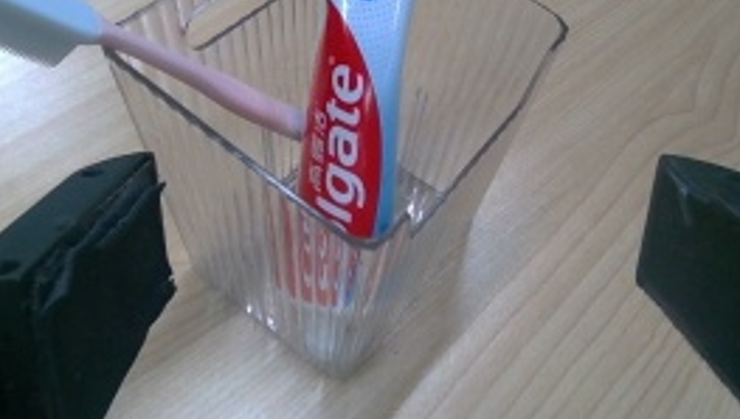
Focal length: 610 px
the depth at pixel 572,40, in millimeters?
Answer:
Somewhere near 353 mm.
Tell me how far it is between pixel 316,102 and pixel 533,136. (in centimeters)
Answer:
roughly 15.3 cm
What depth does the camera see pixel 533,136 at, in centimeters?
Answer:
It's 30.5 cm away.
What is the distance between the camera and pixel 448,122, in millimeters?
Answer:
About 247 mm from the camera.
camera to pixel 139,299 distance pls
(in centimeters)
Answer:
I'd estimate 9.1 cm.
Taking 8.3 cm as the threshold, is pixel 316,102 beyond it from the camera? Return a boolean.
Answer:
True
